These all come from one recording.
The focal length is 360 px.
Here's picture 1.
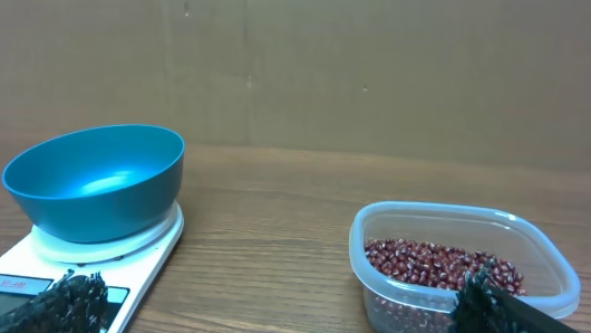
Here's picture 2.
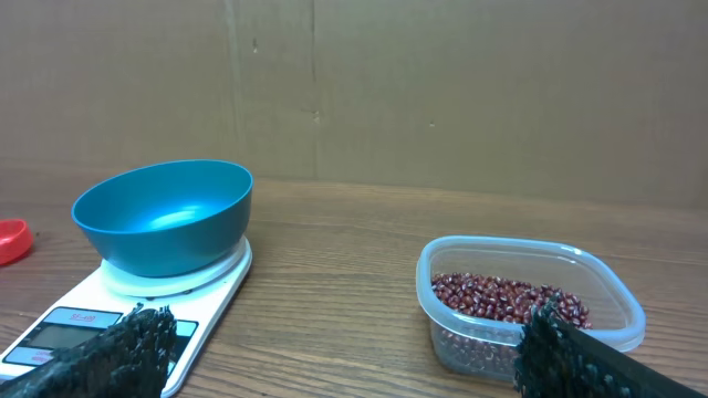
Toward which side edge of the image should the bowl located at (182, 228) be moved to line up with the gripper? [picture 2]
right
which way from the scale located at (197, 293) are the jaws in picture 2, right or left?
right
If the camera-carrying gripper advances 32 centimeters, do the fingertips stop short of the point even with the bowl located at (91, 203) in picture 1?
no
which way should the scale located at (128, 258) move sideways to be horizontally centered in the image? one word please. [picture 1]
right
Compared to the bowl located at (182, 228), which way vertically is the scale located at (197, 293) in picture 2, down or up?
down
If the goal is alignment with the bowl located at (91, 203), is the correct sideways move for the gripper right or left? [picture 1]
left
